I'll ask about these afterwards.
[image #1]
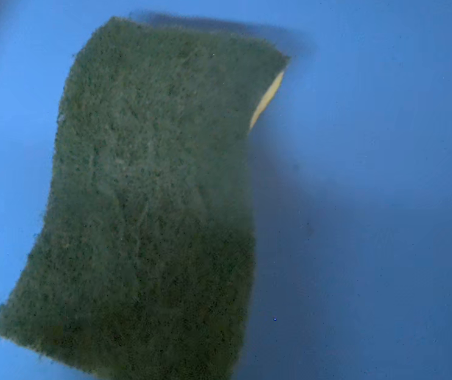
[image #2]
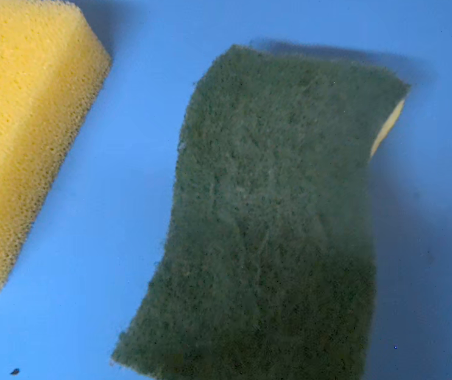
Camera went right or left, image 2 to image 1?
right
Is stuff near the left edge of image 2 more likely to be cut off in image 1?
yes
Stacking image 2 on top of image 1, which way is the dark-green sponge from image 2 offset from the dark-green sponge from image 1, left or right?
right
